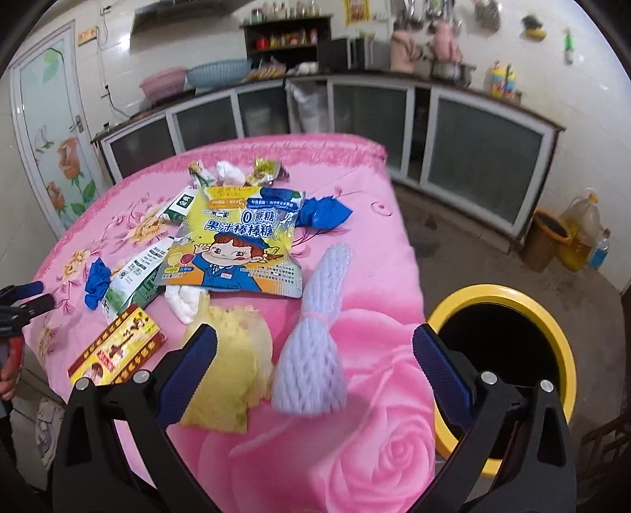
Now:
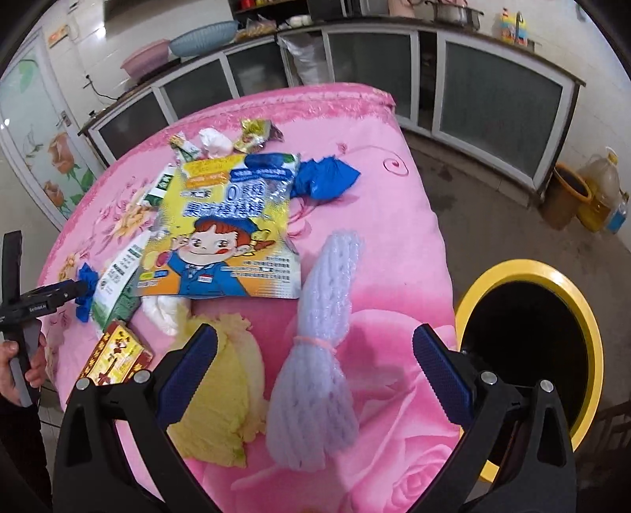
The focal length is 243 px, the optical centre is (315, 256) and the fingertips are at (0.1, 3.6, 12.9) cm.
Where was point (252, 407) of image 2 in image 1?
[258, 377]
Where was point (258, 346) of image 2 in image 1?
[266, 331]
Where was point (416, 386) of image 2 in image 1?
[393, 365]
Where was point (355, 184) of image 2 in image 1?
[348, 220]
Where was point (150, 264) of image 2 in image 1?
[174, 261]
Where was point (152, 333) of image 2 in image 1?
[166, 321]
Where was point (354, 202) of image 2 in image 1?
[346, 233]
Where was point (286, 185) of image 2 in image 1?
[292, 216]
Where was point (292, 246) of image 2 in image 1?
[295, 261]
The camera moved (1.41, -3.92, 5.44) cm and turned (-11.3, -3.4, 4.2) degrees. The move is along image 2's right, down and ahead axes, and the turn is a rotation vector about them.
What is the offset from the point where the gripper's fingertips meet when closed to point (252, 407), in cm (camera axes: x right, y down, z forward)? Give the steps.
Same point in image 1: (258, 377)
Lens distortion: too large to triangulate
Estimated depth ≈ 14.0 cm
Right of the camera ≈ -4.4 cm
Down from the camera ≈ 10.5 cm
From the fingertips = (right, down, depth) − fingertips = (-4.4, 10.5, 14.0) − (0.1, 3.6, 12.9) = (-4.5, 6.9, 1.1) cm
If I closed now, would that point be between the fingertips? no
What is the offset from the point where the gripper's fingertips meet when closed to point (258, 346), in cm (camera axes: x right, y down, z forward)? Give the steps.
Same point in image 1: (266, 331)
Lens distortion: small
Corrected for the turn = (266, 331) rotated by (11.3, 3.4, -4.2) degrees = (286, 283)
Shift in y = 283 − 346 = -63 px
Pixels from centre = 283 − 256 = 27 px
Depth = (focal length × move down − pixels from centre × move ahead) / shift = (243 × (-3.92) − 27 × 5.44) / (-63) = (-952.56 − 146.88) / (-63) = -1099.44 / (-63) = 17.5 cm
Right of the camera ≈ -4.4 cm
Down from the camera ≈ 7.0 cm
From the fingertips = (right, down, depth) − fingertips = (-4.4, 7.0, 17.5) − (0.1, 3.6, 12.9) = (-4.5, 3.4, 4.6) cm
If I closed now, would that point be between the fingertips? no
